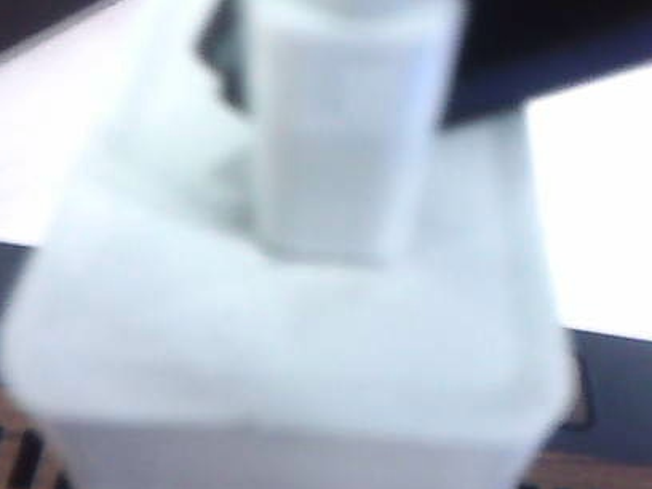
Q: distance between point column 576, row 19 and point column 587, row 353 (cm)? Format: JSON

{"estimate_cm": 10.1}

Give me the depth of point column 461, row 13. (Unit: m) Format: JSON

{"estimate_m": 0.054}

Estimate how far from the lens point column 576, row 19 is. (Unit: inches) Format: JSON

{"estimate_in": 2.1}

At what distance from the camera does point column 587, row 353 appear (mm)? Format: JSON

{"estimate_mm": 140}

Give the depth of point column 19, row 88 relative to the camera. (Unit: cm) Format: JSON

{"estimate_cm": 18.9}

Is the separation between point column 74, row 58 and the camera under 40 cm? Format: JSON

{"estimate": true}

